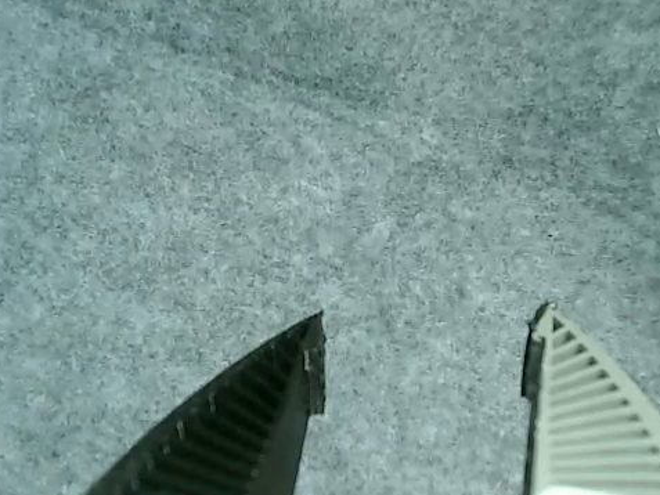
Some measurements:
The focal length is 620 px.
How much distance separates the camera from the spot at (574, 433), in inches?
3.6 in
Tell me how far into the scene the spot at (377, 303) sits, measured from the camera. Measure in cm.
19.5 cm
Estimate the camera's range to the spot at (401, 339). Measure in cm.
19.6 cm
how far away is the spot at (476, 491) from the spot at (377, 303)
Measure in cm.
6.8 cm
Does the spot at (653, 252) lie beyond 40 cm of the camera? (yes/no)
No
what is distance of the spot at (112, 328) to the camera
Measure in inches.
8.1 in
